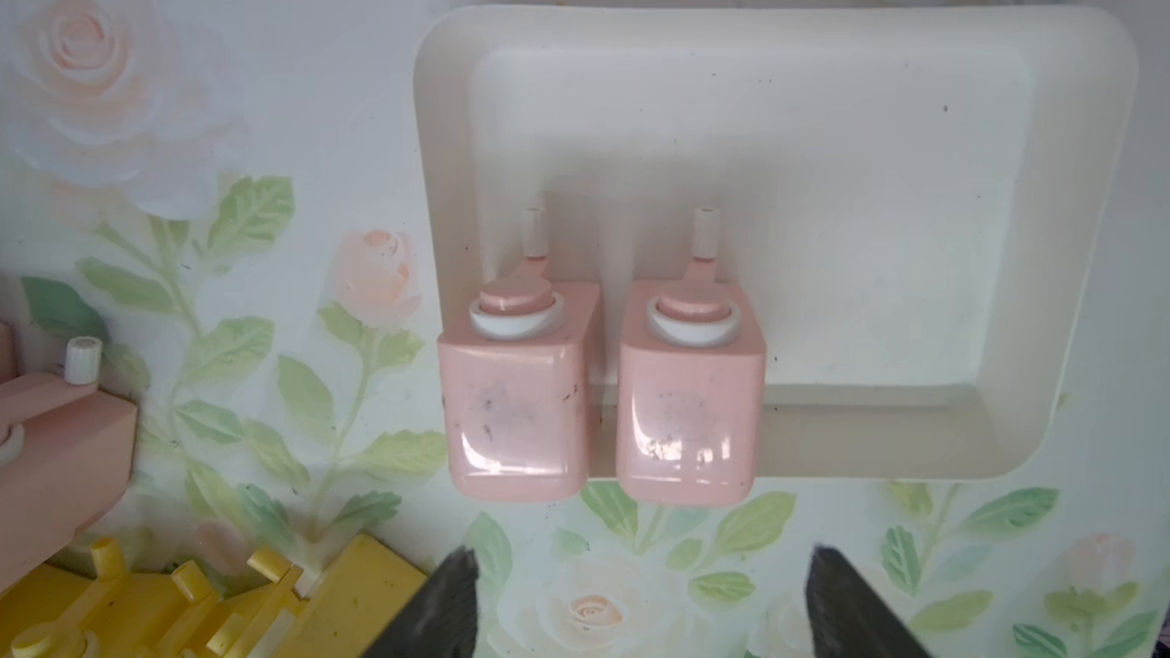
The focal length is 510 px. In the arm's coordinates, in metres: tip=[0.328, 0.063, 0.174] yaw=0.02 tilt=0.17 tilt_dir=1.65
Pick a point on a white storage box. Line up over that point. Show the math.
White storage box: pixel (831, 42)
Where the gripper would land: (648, 357)
Error right in the image ~ 0.077 m
Error up in the image ~ 0.103 m
Image right, in the arm's axes = (cos(yaw), sin(yaw)) = (cos(0.02), sin(0.02)) = (1.000, 0.020)
Image up, in the arm's axes = (-sin(yaw), cos(yaw)) = (-0.020, 1.000)
Move = error right * image right + error up * image up = 0.077 * (1.000, 0.020) + 0.103 * (-0.020, 1.000) = (0.075, 0.105) m
New position = tip + move = (0.328, 0.063) + (0.075, 0.105) = (0.403, 0.168) m
Length of the move = sqrt(0.075**2 + 0.105**2) = 0.129 m
Lined up before the move (within 0.02 m)? 0.129 >= 0.02, so no
